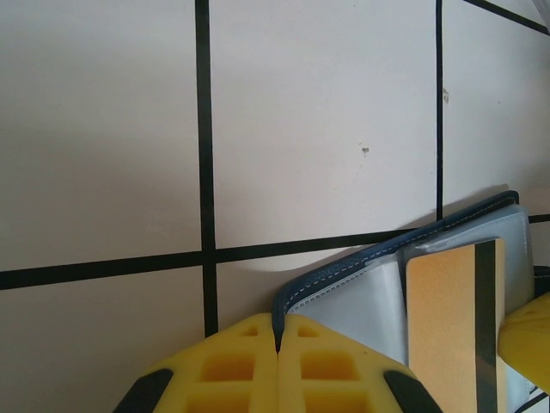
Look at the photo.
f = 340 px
Prompt: farther from camera: the spot at pixel (x=548, y=316) or the spot at pixel (x=174, y=47)? Tell me briefly.
Response: I'd go with the spot at pixel (x=548, y=316).

Prompt: farther from camera: the spot at pixel (x=49, y=29) or the spot at pixel (x=461, y=354)? Tell me briefly.
Response: I'd go with the spot at pixel (x=461, y=354).

Prompt: farther from camera: the spot at pixel (x=98, y=12) or the spot at pixel (x=331, y=117)? Tell me briefly.
Response: I'd go with the spot at pixel (x=331, y=117).

Prompt: What's the camera's distance to the spot at pixel (x=278, y=180)? I need it in cm. Tell me briefly.
Response: Roughly 10.4 cm from the viewpoint.

Prompt: Roughly how far is the spot at pixel (x=98, y=12) from the spot at pixel (x=49, y=29) in the actual scene? I need it in cm. Tell me briefly.
Response: Estimated: 1.2 cm.

Prompt: What's the straight distance from the spot at pixel (x=278, y=180) over to the spot at pixel (x=461, y=354)? I need it in cm. Tell me briefly.
Response: Estimated: 10.3 cm.

